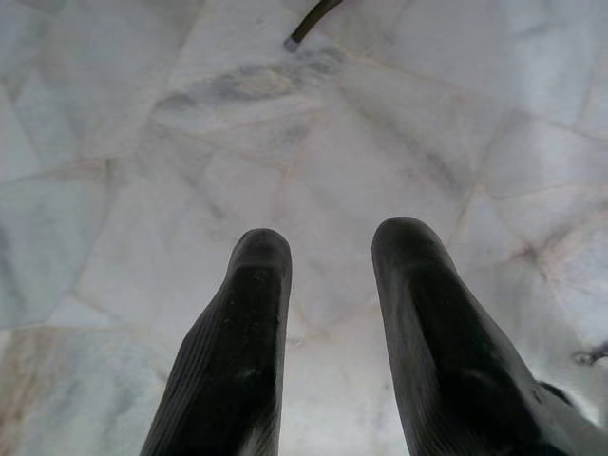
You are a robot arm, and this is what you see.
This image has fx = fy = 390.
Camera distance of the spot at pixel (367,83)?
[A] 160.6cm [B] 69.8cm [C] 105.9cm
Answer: B
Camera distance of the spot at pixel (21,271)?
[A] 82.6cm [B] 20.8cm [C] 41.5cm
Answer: A
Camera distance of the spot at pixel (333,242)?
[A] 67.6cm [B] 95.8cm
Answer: A
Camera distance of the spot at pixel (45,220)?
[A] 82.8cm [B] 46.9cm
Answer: A
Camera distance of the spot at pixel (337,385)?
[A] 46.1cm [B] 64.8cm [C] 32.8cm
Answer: B
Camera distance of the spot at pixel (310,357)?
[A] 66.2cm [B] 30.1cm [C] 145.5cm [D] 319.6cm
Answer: A
